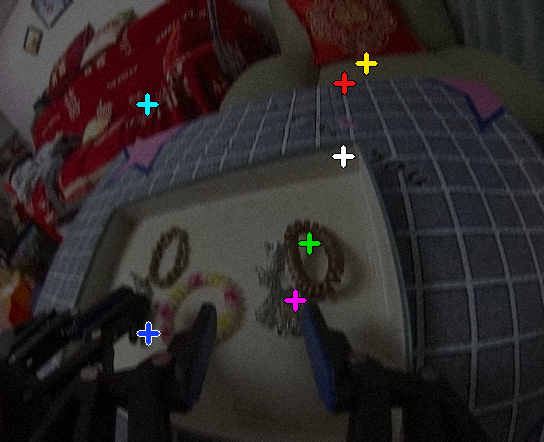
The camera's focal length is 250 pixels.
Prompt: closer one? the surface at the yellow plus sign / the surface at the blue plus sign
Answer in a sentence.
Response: The surface at the blue plus sign is nearer the lens.

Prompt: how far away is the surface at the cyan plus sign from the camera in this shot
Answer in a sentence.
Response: The surface at the cyan plus sign sits about 1.056 meters away.

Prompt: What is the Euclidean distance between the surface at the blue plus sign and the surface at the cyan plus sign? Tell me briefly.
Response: Roughly 1.226 meters.

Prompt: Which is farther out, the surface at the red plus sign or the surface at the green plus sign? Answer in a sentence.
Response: The surface at the red plus sign is deeper.

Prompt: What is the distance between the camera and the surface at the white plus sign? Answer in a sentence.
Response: The depth is 0.204 meters.

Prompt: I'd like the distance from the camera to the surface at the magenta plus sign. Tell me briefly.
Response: 0.161 meters.

